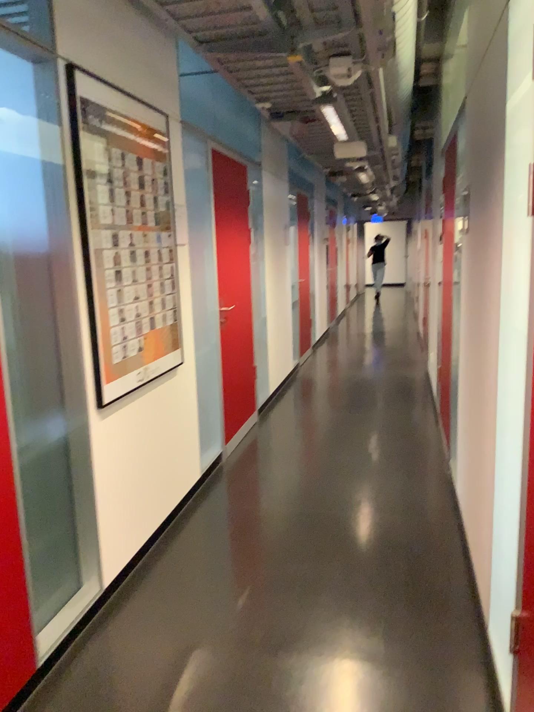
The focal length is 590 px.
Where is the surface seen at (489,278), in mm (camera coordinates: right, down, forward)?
(803, -251, 2115)

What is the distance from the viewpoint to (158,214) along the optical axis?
113 inches

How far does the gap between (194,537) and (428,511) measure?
4.14 ft

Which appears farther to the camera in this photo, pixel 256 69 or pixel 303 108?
pixel 303 108

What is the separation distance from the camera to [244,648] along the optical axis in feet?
7.09

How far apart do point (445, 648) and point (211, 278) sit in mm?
2508

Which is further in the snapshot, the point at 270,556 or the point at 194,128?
the point at 194,128

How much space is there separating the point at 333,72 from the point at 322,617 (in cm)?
258

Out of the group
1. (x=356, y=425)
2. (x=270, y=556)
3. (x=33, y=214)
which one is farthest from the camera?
(x=356, y=425)

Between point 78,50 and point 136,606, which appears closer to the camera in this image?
point 78,50

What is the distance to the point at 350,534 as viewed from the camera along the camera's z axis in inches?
118

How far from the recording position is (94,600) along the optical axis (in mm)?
2398

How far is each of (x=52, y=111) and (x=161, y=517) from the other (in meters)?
1.96

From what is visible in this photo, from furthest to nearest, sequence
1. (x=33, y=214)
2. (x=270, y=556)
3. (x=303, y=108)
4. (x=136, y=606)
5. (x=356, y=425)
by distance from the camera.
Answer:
(x=356, y=425)
(x=303, y=108)
(x=270, y=556)
(x=136, y=606)
(x=33, y=214)

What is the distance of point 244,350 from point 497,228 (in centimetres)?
290

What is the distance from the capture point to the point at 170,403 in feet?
10.2

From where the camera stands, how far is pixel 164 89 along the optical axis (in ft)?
9.68

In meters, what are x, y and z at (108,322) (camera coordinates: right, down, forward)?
(-0.64, -0.10, 2.41)

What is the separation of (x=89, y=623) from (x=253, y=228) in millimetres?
3318

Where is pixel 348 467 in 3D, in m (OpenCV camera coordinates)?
(0.54, 0.79, 3.89)

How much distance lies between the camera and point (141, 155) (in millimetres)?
2691

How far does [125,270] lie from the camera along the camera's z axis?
8.36 feet

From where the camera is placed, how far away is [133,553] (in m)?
2.77
